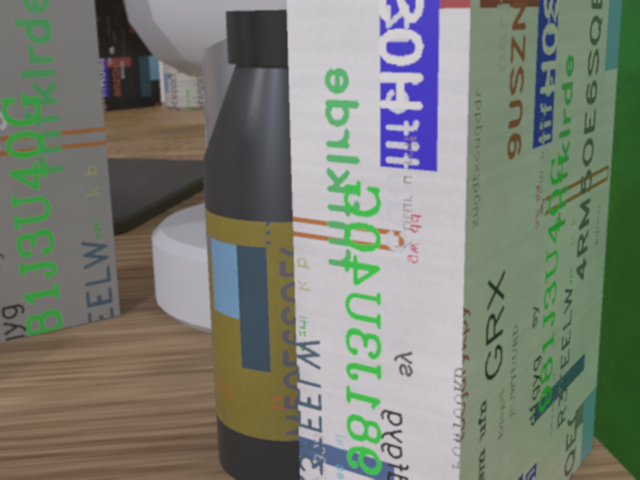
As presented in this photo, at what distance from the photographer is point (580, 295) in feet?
0.72

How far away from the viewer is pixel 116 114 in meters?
1.22

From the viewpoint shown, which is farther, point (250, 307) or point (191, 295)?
point (191, 295)

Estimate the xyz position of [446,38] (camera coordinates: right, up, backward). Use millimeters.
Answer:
(22, 34, -149)

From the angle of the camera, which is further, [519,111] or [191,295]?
[191,295]

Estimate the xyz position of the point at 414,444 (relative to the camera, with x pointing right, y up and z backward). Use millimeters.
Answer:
(19, -40, -171)

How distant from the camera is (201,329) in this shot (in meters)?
0.35

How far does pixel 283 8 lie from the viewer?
12.06 inches

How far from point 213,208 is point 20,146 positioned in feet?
0.46

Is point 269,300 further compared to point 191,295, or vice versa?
point 191,295

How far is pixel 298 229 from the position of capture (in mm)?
176

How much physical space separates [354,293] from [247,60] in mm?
73

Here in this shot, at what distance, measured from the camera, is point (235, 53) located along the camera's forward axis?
21.5 cm

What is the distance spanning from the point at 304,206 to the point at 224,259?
0.05 meters

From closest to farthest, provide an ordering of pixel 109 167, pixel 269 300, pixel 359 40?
pixel 359 40 < pixel 269 300 < pixel 109 167

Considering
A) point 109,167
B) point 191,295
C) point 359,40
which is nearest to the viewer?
point 359,40

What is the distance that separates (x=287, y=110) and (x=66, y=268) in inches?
6.82

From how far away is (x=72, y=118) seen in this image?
1.113 feet

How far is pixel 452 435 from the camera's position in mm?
166

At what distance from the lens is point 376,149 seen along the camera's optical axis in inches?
6.35

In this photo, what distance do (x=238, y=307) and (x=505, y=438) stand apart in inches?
2.94

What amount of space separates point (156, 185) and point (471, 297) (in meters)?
0.46

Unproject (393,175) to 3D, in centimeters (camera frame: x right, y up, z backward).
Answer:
(1.4, 1.2, -16.0)
